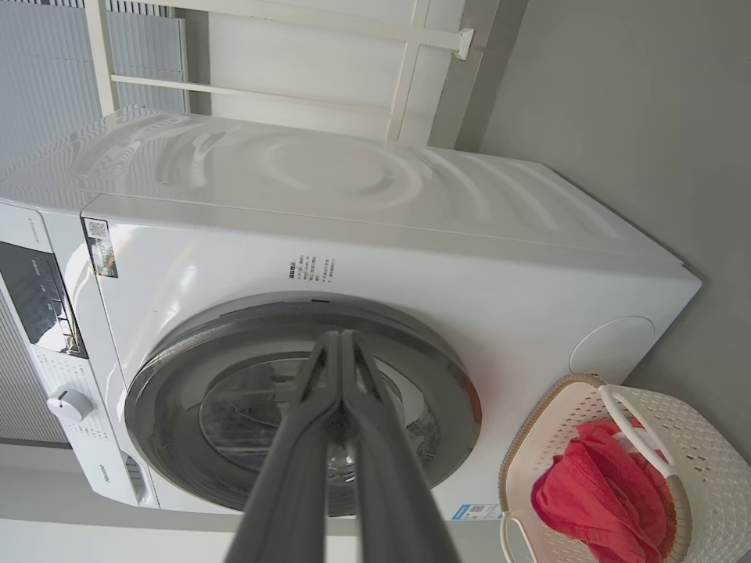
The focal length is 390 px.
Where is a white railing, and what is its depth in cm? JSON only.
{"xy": [414, 34], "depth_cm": 100.9}
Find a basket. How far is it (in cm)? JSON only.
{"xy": [716, 489], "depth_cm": 32.2}
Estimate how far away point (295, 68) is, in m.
1.101
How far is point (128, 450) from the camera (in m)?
0.600
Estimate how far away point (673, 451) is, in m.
0.343
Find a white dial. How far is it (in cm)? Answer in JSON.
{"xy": [70, 405], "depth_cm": 52.8}
